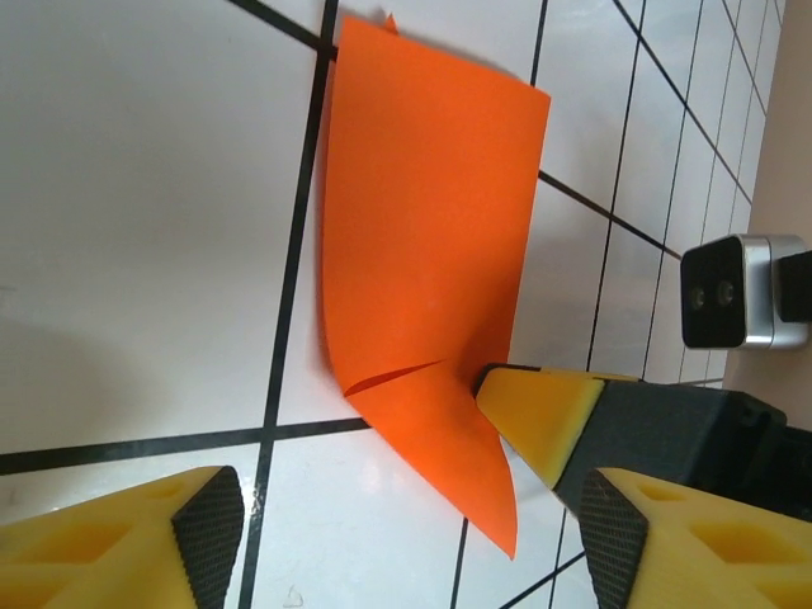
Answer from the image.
Q: fingers -> the orange-red paper sheet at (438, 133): lateral, vertical, depth?
A: 0.9 centimetres right, 5.1 centimetres up and 9.8 centimetres forward, gripper frame.
